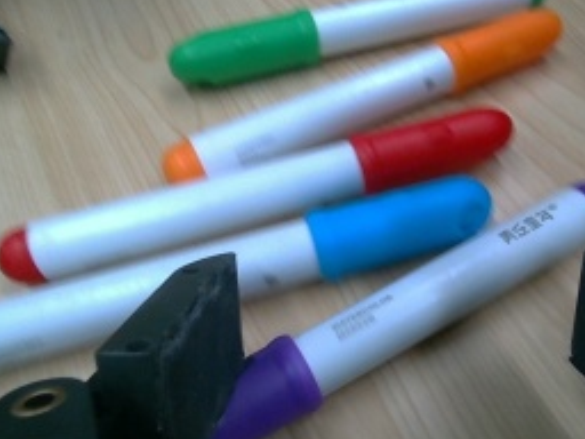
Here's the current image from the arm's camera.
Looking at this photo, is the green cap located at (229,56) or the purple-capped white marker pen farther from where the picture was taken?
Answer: The green cap
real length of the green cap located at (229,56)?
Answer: 4.6 cm
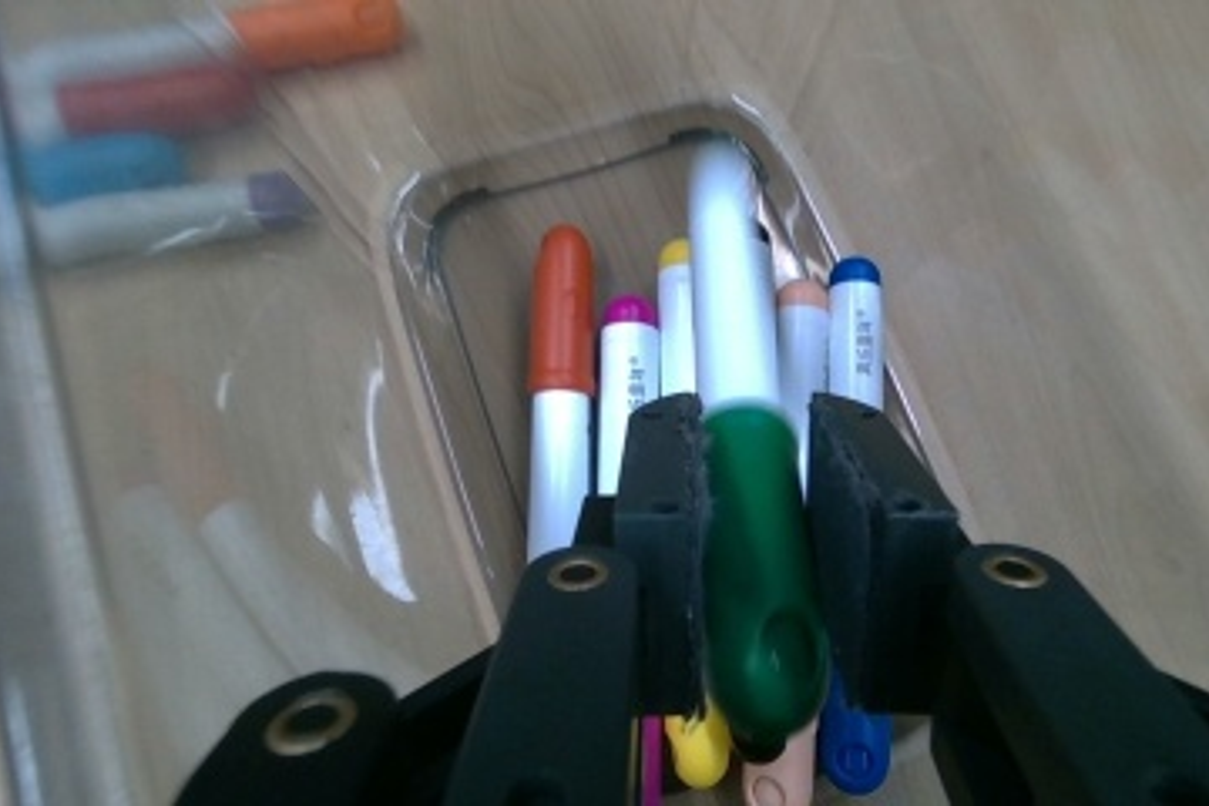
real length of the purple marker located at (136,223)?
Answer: 7.1 cm
